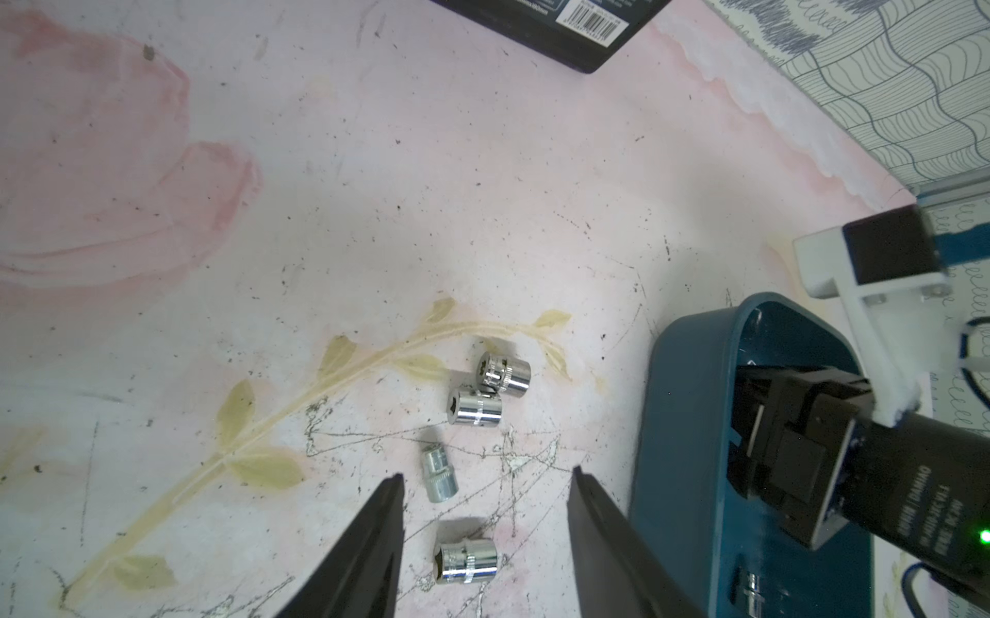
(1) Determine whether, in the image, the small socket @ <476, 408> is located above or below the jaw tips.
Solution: above
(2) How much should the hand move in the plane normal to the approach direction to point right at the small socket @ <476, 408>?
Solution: left by 0.01 meters and down by 0.04 meters
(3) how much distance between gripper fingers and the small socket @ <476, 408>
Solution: 0.08 meters
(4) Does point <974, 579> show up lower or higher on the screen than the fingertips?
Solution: lower
